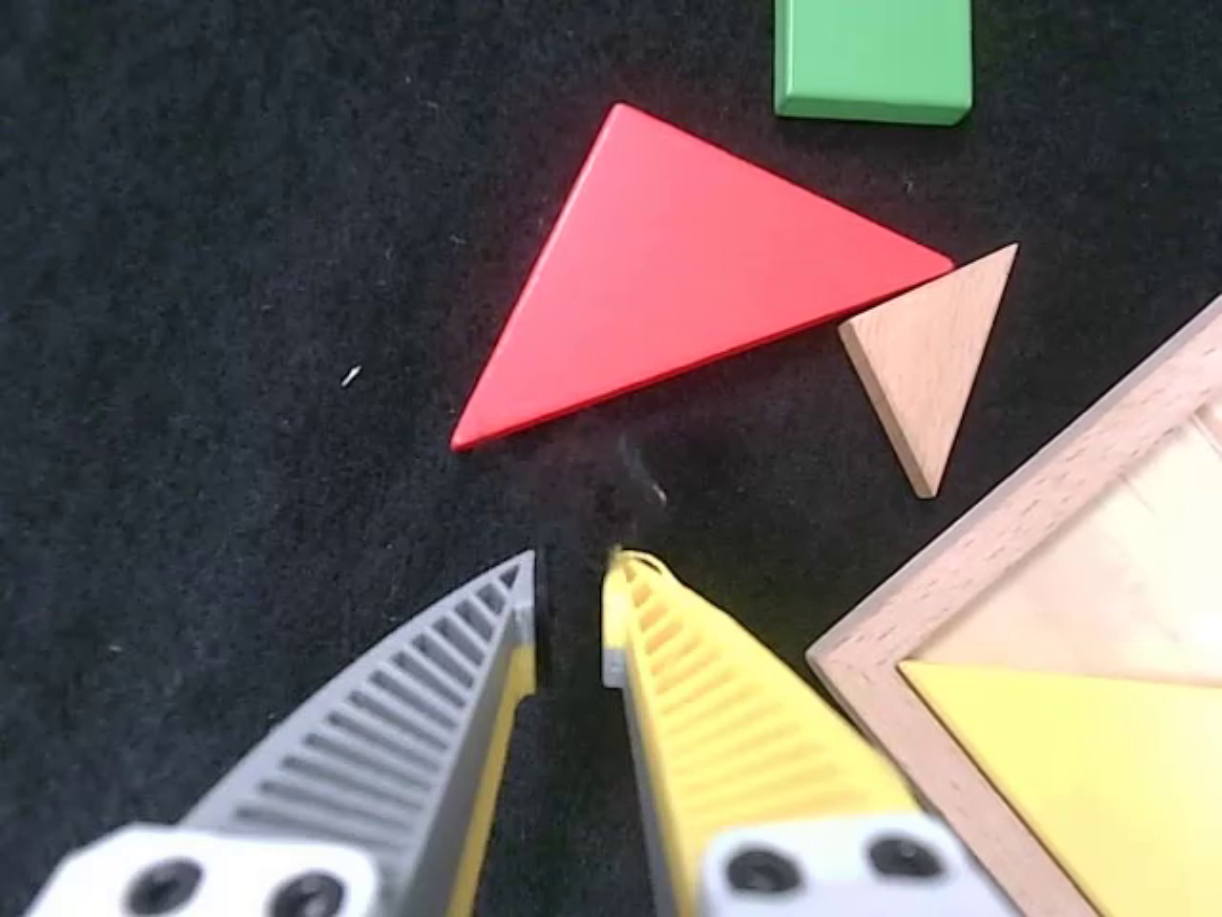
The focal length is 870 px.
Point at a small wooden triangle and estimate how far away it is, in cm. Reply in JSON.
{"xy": [936, 363], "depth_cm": 15.1}
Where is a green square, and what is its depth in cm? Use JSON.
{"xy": [873, 58], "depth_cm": 15.7}
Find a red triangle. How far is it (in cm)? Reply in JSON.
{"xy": [678, 277], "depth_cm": 14.8}
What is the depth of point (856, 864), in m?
0.072
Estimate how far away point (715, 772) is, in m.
0.087
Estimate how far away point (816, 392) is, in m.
0.157
